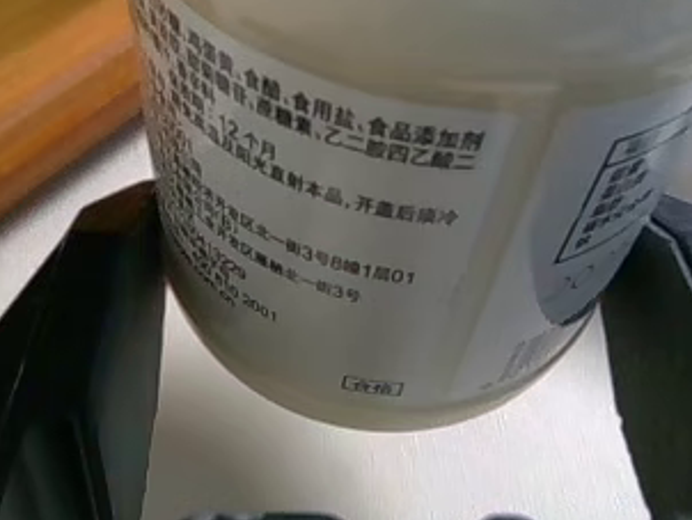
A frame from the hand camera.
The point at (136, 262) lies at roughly 9.2 centimeters from the camera.
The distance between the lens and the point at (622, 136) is 6.5 centimeters.
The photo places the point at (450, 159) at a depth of 6.3 centimeters.
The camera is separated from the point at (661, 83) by 6.2 centimeters.
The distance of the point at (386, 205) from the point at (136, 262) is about 3.5 centimeters.
